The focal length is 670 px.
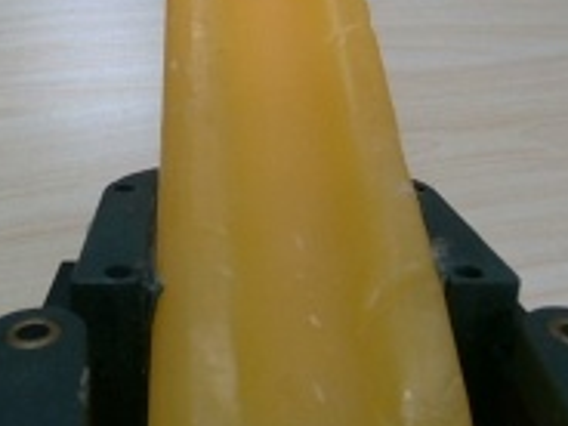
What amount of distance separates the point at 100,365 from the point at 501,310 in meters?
0.047

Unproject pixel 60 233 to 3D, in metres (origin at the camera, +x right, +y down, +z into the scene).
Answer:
(-0.084, 0.008, 0.244)

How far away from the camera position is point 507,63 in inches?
13.53

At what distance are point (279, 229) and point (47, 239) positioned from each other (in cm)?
18.1

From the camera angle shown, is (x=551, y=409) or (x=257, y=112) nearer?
(x=551, y=409)

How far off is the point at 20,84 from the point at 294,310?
0.259 metres

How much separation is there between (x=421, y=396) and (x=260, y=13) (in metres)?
0.073

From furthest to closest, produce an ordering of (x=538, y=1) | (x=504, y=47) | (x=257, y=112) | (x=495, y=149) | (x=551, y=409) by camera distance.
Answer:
1. (x=538, y=1)
2. (x=504, y=47)
3. (x=495, y=149)
4. (x=257, y=112)
5. (x=551, y=409)

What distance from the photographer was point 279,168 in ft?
0.295

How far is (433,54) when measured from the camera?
0.343 meters

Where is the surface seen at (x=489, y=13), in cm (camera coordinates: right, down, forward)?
(11.0, -10.8, 37.1)

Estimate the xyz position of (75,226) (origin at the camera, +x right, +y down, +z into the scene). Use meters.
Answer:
(-0.079, 0.005, 0.247)

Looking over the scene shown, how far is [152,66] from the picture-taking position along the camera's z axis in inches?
12.32

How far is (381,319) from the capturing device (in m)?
0.078

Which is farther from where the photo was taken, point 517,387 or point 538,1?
point 538,1

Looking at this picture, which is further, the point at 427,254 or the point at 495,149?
the point at 495,149

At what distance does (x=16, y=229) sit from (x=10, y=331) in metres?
0.188

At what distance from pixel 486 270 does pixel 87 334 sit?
4.8 centimetres

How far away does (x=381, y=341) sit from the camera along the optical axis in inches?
3.00

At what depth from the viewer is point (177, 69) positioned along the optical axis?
0.102 metres

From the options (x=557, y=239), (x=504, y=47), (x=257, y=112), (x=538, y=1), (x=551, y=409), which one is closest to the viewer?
(x=551, y=409)

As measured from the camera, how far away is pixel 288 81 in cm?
10.2

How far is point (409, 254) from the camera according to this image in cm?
8.2
